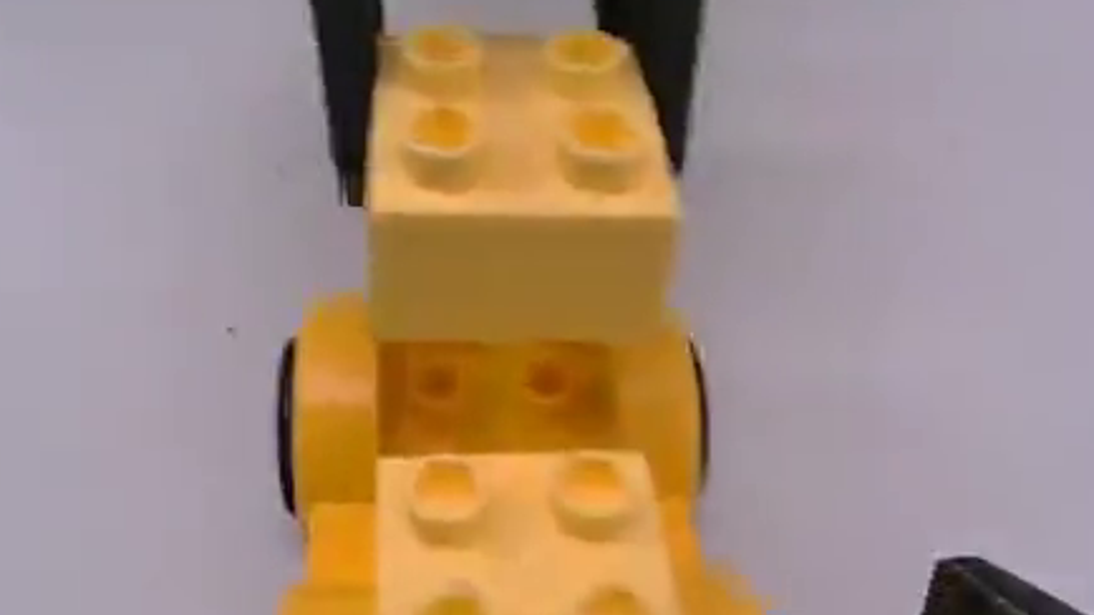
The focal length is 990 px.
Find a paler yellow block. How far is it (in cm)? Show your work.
Position in the image: (520, 182)
Edges: (369, 185), (674, 185)
Apparent size = 674 - 369 = 305 px
Actual size ≈ 3.2 cm
Distance = focal length × actual size / apparent size = 990 × 3.2 / 305 = 10.4 cm
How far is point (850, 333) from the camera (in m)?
0.185
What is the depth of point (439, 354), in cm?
14.6
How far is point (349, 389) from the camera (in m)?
0.135
